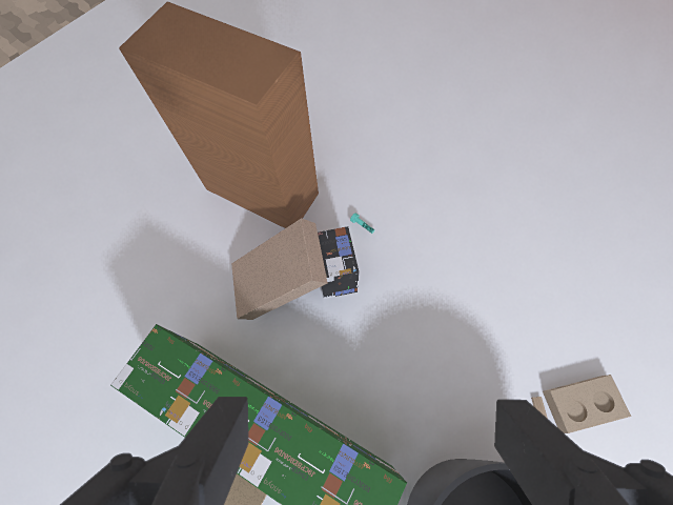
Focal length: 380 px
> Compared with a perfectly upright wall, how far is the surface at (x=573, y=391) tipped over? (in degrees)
roughly 89 deg
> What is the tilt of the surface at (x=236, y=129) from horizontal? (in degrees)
roughly 90 deg
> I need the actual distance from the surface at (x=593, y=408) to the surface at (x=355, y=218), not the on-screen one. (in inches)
roughly 11 inches
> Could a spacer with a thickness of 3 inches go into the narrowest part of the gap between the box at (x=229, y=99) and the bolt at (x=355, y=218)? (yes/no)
no
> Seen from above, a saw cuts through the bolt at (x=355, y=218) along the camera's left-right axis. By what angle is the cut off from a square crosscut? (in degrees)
roughly 46 deg
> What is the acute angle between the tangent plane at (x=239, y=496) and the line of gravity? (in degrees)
roughly 64 deg
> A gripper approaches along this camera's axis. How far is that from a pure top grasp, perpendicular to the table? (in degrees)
roughly 23 deg
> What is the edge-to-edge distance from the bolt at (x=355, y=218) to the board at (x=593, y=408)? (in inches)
roughly 9 inches
